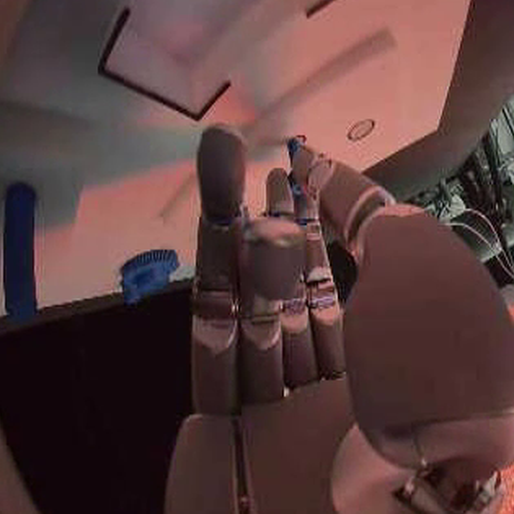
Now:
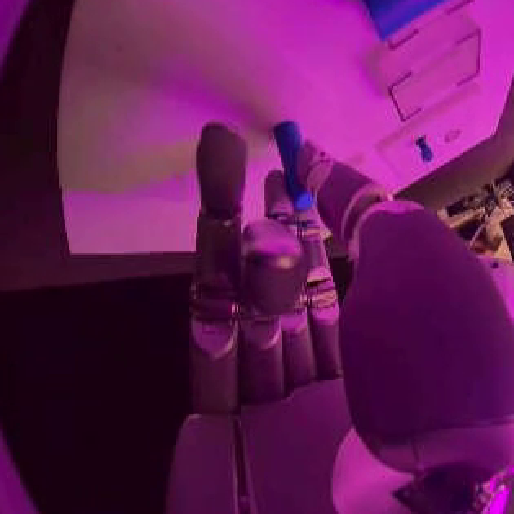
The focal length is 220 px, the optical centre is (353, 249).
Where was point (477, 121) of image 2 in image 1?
[406, 109]
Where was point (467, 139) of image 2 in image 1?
[394, 136]
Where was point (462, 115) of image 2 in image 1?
[374, 97]
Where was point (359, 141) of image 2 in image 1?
[177, 159]
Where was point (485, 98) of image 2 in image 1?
[414, 70]
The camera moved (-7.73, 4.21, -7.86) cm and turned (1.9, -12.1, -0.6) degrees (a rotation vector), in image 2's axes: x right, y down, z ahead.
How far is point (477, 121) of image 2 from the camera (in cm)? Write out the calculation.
Same point in image 1: (406, 109)
Lens distortion: too large to triangulate
Depth by eye ≈ 23.6 cm
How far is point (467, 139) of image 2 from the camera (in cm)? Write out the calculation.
Same point in image 1: (394, 136)
Lens distortion: too large to triangulate
Depth by eye ≈ 27.2 cm
